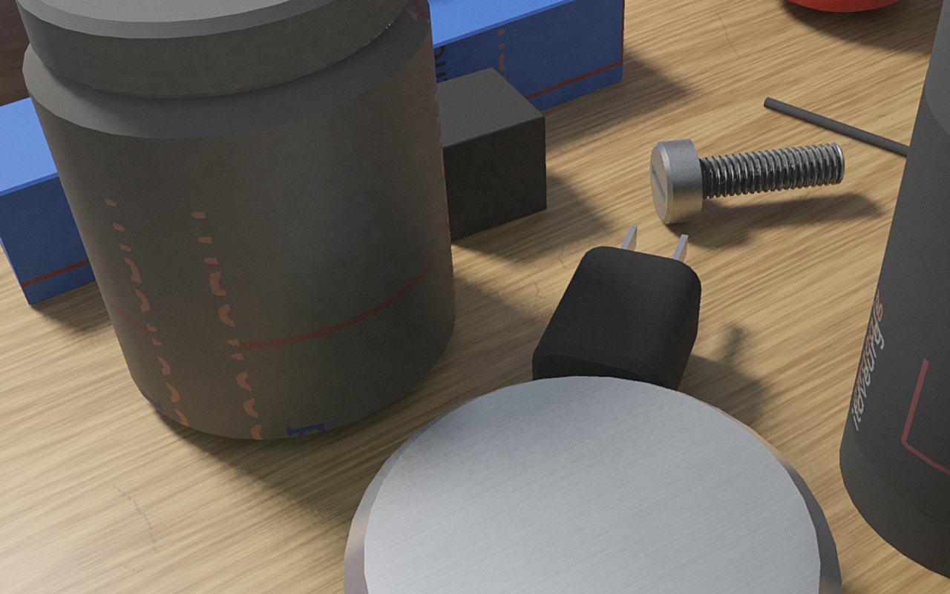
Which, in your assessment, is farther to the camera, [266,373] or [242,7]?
[266,373]

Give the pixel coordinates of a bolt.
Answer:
(734, 174)

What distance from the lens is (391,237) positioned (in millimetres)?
233

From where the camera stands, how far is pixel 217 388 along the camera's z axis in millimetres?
243

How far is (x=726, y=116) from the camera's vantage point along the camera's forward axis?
1.162 ft

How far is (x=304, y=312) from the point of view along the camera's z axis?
23.0 cm

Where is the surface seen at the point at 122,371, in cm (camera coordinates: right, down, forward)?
(-8.8, 1.9, 28.1)

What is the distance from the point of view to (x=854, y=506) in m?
0.236

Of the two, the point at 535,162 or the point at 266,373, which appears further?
the point at 535,162

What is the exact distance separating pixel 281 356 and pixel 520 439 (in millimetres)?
58

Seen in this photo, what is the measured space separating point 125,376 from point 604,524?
0.462ft

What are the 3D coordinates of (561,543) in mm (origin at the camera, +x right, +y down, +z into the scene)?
(15, 42, 191)

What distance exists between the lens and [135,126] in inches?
7.94

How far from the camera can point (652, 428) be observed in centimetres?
20.9

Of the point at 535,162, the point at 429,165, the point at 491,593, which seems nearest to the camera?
the point at 491,593

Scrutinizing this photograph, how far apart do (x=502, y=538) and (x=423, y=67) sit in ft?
0.312

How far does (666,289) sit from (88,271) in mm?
158

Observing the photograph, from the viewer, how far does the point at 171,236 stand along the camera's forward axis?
216 mm
